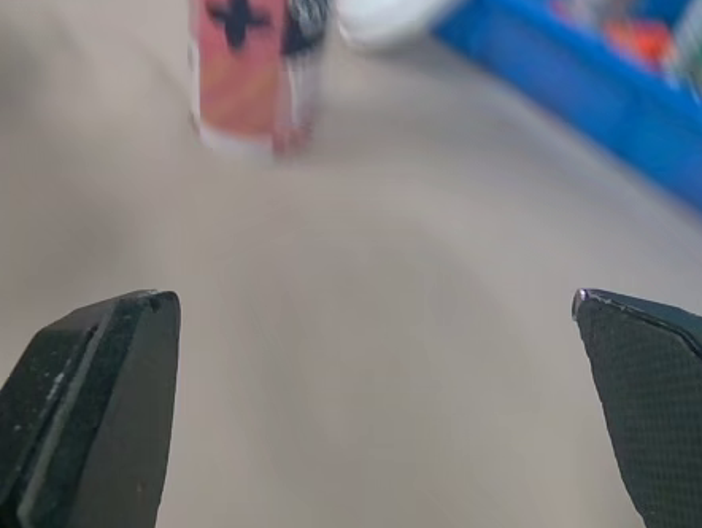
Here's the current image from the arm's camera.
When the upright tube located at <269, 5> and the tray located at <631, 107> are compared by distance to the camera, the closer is the upright tube.
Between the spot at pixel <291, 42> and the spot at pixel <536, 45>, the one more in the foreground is the spot at pixel <291, 42>.
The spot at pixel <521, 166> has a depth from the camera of 13.4 inches.
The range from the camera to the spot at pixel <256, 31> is 10.8 inches.
